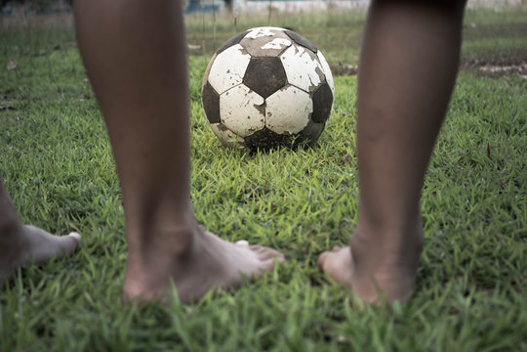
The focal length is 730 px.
Prompt: how wide the dirty soccer ball at x=267, y=90 is (cm)? Roughly is fine. Say it as you would aloud.
Response: twenty-two centimetres

Prompt: i need the depth for the dirty soccer ball at x=267, y=90
Report lengths in cm. Roughly is fine. Say it as you would aloud.
Response: one hundred twenty-one centimetres

